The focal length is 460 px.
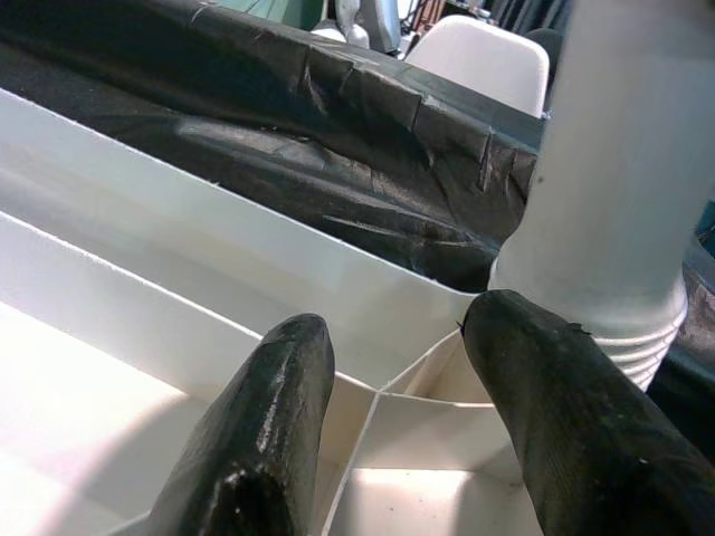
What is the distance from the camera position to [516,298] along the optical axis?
0.306 ft

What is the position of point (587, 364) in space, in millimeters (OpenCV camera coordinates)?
(34, 15, 69)

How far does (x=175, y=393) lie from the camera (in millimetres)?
181

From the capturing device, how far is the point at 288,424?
6.6 centimetres

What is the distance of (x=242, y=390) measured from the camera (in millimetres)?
66

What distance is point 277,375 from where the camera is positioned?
0.070 m

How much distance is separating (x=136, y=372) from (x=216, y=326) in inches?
2.24

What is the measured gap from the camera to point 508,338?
0.083 m

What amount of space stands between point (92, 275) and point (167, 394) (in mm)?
54

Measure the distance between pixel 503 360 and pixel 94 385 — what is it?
0.580 feet

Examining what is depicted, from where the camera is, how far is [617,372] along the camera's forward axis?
6.8 centimetres

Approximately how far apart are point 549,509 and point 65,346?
203 mm

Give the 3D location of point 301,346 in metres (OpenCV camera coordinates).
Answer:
(-0.011, 0.014, 0.080)

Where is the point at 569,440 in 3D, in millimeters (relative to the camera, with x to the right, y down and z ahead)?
(29, 24, 63)

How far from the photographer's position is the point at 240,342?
162 millimetres

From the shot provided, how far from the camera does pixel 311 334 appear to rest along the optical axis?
0.087 metres

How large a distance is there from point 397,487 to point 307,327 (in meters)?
0.116
